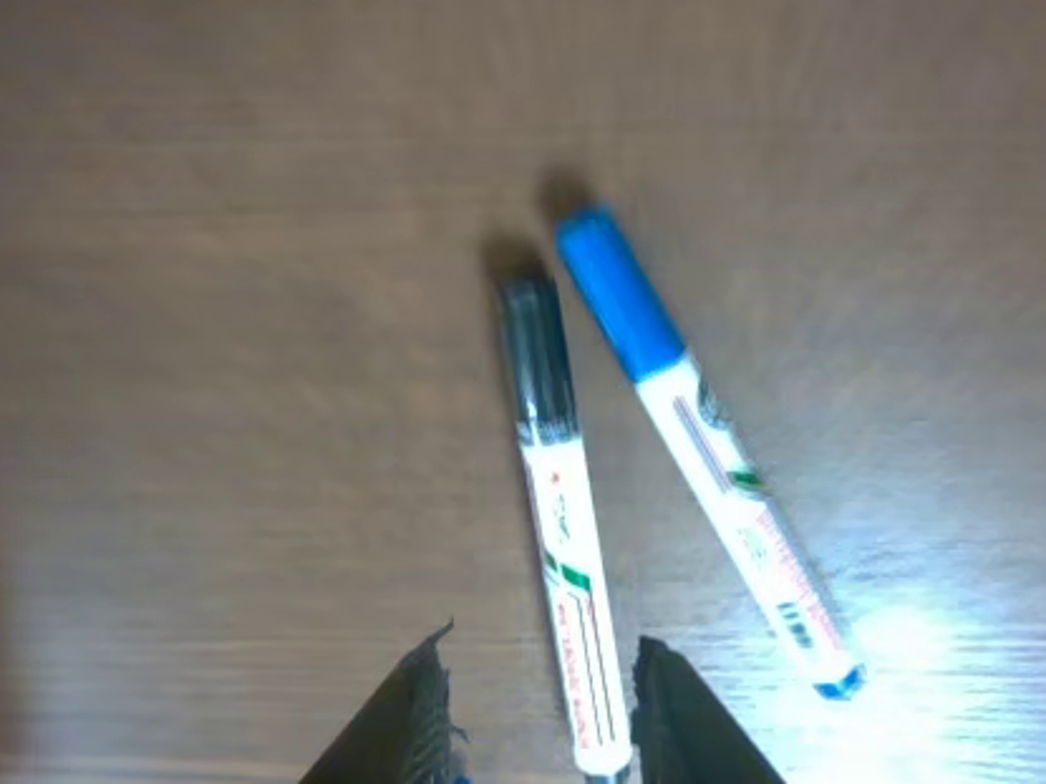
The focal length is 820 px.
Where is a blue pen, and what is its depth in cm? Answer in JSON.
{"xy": [631, 313], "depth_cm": 19.3}
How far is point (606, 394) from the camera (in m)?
0.213
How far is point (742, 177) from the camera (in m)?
0.200
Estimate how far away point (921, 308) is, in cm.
20.7
